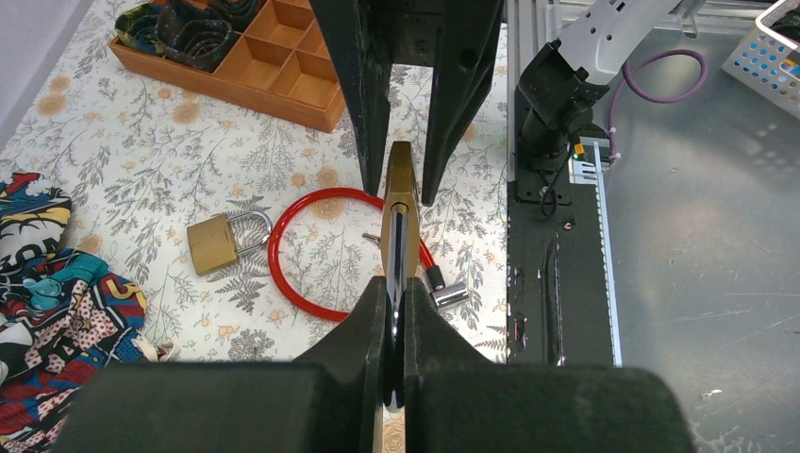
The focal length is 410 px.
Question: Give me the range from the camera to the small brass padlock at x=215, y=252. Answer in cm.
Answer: 48.4 cm.

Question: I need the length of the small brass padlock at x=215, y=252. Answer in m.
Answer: 0.100 m.

